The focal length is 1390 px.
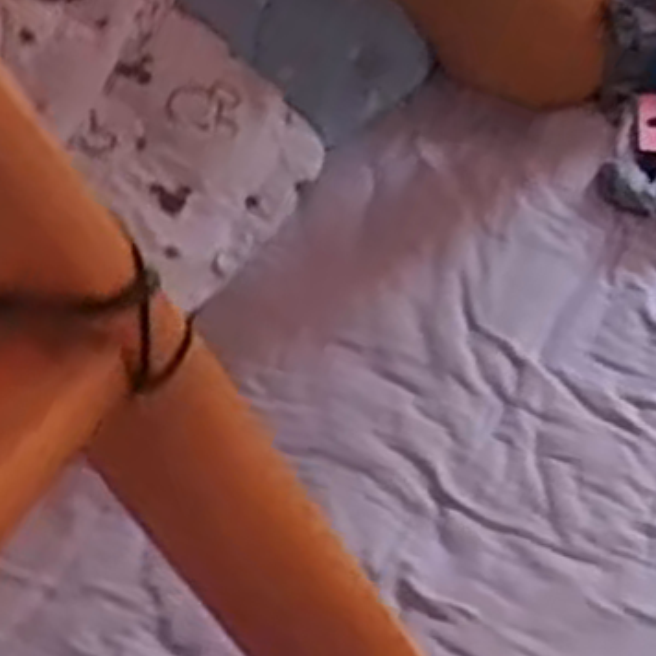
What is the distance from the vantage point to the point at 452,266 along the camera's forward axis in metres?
1.75

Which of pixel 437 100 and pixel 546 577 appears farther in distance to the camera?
pixel 437 100

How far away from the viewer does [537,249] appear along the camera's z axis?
1.75 metres

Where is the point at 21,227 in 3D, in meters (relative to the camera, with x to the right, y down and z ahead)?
(-0.105, -0.034, 0.497)

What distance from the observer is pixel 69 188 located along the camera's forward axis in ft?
1.62

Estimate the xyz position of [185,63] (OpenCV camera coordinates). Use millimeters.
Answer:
(-187, -350, 1905)

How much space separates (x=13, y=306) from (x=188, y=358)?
64mm

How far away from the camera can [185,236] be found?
177.4cm

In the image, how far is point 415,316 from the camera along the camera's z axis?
5.624ft

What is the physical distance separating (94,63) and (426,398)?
2.077ft

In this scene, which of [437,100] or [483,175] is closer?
[483,175]

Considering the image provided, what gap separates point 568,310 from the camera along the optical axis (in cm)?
168.0

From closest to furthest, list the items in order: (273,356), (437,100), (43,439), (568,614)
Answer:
(43,439) < (568,614) < (273,356) < (437,100)

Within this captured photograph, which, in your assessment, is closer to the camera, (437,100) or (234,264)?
(234,264)

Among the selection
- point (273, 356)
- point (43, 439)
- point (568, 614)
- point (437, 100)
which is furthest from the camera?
point (437, 100)

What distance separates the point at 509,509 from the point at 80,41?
32.78 inches

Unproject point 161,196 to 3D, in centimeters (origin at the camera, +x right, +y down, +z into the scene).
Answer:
(-20.7, -16.4, 179.3)

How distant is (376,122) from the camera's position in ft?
6.64

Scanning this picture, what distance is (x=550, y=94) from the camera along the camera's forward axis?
6.704 ft

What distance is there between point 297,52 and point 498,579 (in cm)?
90.7

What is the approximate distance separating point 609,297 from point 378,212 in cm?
31.8

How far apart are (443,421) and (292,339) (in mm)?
235

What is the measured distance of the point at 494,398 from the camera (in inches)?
62.86
